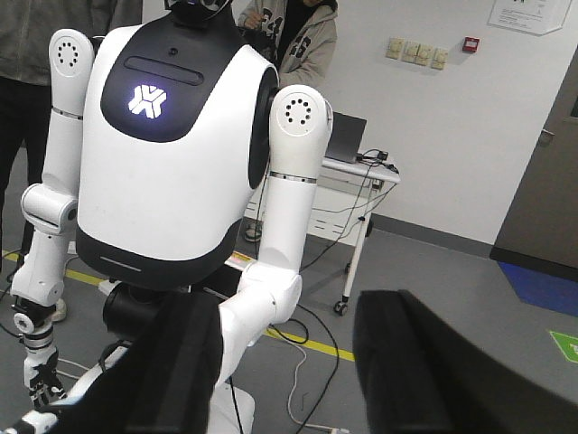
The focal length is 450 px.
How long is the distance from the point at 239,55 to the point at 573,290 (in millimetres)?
3625

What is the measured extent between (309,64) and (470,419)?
250.7cm

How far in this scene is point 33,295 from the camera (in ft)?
3.105

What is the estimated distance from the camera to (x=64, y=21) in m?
1.391

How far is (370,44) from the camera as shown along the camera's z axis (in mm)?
3216

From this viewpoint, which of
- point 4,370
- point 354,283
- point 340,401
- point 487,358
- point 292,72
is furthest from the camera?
point 354,283

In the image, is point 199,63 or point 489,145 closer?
point 199,63

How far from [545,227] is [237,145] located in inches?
146.87

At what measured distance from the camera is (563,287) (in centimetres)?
340.9

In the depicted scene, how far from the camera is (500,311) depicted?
9.260ft

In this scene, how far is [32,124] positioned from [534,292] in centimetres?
325.2

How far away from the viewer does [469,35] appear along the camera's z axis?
10.192 feet

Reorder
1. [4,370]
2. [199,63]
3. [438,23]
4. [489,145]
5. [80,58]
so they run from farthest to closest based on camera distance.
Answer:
[489,145] → [438,23] → [4,370] → [80,58] → [199,63]

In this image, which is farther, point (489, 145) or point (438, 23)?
point (489, 145)

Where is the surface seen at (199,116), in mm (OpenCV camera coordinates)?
(-137, -132, 681)

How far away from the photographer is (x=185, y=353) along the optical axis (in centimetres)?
9.5

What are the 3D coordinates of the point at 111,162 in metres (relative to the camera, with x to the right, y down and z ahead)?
(-0.282, -0.064, 0.713)

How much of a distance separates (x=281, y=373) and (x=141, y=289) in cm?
114.0

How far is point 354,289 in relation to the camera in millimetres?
2630

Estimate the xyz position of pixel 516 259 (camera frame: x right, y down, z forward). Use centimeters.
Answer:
(187.9, 47.6, 371.6)

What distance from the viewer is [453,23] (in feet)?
10.158

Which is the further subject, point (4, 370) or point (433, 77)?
point (433, 77)

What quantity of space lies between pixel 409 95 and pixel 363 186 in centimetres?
136.0
